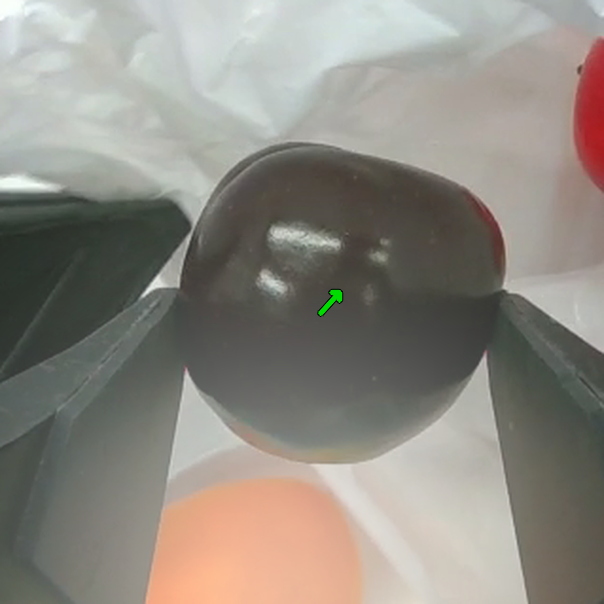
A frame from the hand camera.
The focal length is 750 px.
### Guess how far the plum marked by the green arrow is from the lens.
12.4 cm.

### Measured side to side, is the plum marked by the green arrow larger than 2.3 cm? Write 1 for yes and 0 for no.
1

